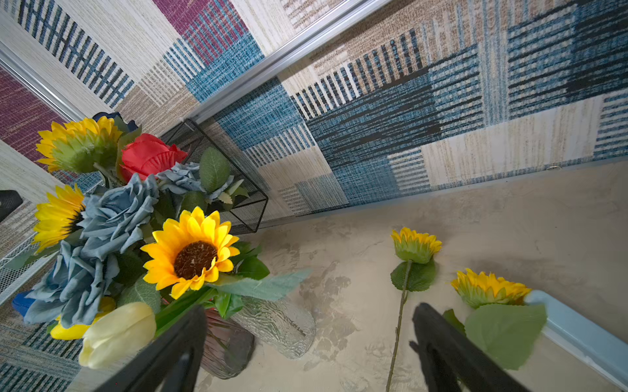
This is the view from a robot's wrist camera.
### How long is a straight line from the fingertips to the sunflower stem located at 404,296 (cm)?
35 centimeters.

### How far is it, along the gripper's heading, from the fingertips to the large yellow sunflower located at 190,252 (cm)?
9 centimeters.

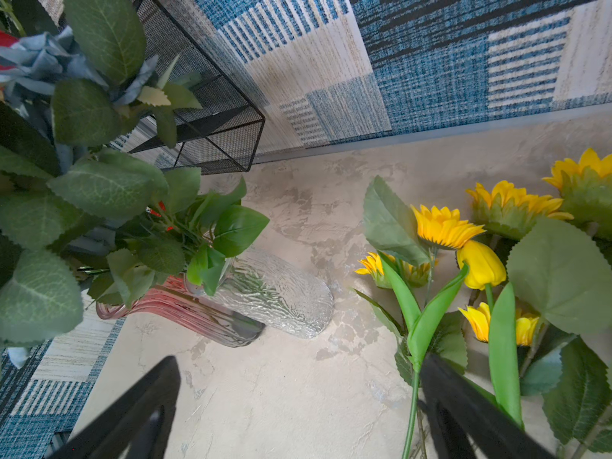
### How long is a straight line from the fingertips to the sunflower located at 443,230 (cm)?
23 centimeters.

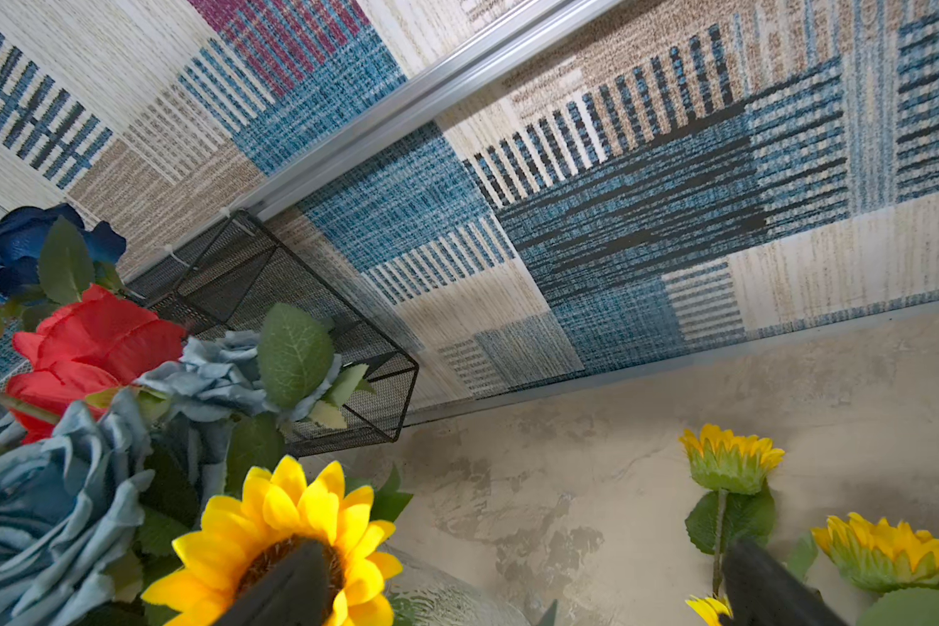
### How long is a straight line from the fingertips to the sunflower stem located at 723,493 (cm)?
35 centimeters.

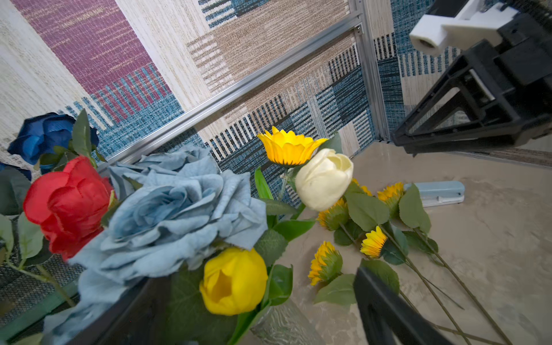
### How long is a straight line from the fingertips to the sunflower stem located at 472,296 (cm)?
39 centimeters.

